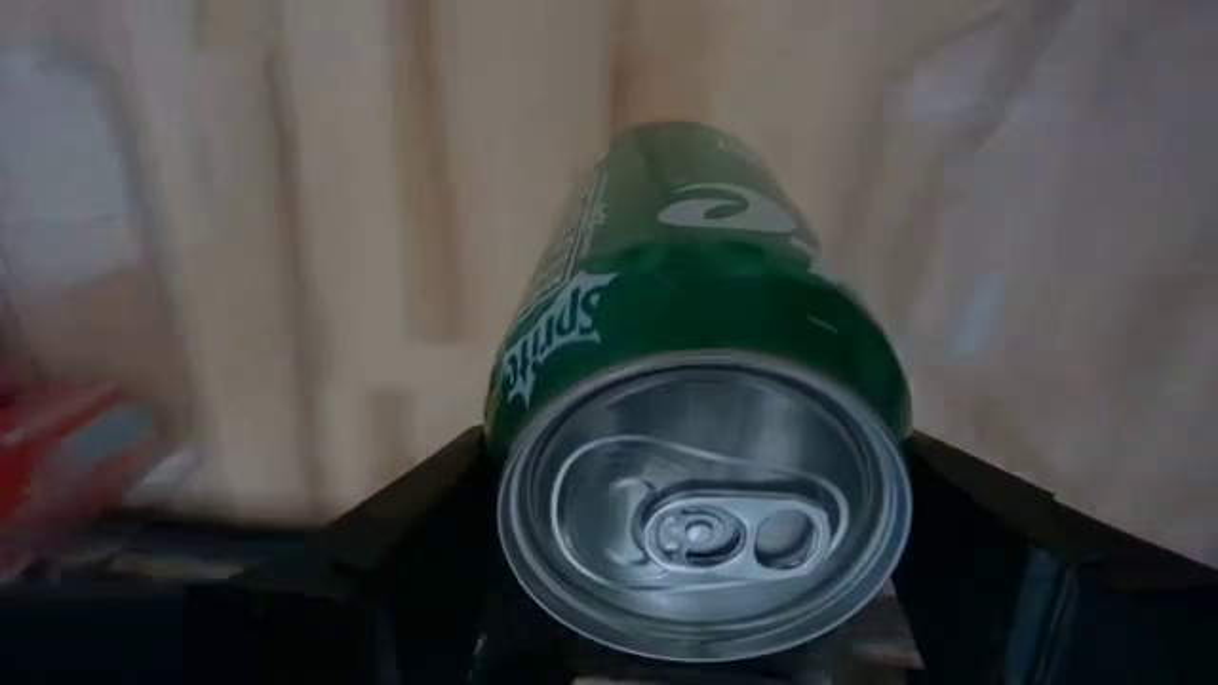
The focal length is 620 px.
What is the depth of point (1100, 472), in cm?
30.5
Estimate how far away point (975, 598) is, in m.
0.07
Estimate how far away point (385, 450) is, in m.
0.33
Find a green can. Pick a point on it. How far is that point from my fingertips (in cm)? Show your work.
Where the fingertips would meet: pixel (670, 456), depth ≈ 11.0 cm
Green can: pixel (703, 362), depth ≈ 7.7 cm
Ahead = object depth - fingertip depth = 7.7 - 11.0 = -3.3 cm
Right of the fingertips ≈ 0.1 cm
Down from the fingertips ≈ -1.7 cm
Distance = √(ahead² + right² + down²) = √((-3.3)² + 0.1² + (-1.7)²) = 3.7 cm
